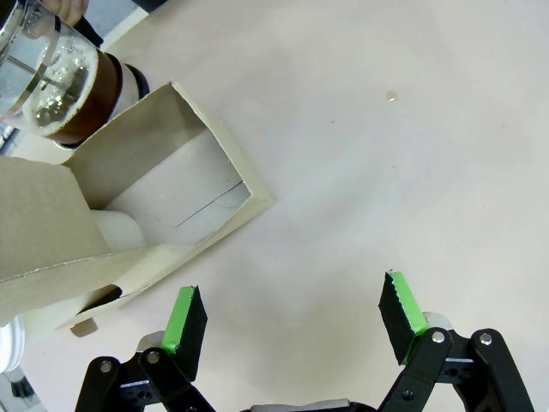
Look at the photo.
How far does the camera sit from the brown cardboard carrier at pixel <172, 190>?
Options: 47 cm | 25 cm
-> 25 cm
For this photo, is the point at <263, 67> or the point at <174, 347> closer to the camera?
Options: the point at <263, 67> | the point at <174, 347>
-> the point at <174, 347>
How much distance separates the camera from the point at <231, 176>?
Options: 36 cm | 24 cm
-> 24 cm
